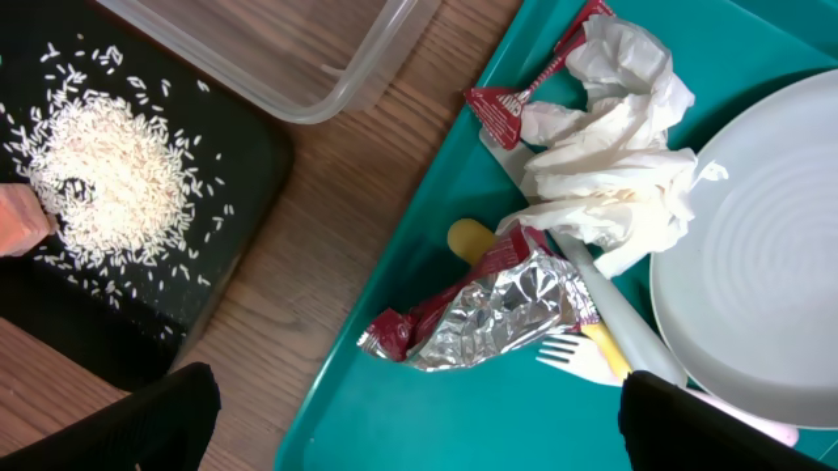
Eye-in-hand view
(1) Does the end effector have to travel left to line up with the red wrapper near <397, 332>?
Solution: Yes.
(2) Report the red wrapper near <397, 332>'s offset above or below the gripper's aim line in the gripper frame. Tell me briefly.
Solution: Go 73 millimetres down.
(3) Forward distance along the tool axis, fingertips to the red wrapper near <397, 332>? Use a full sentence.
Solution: The forward offset of the red wrapper near <397, 332> from the gripper's fingertips along the tool axis is 109 millimetres.
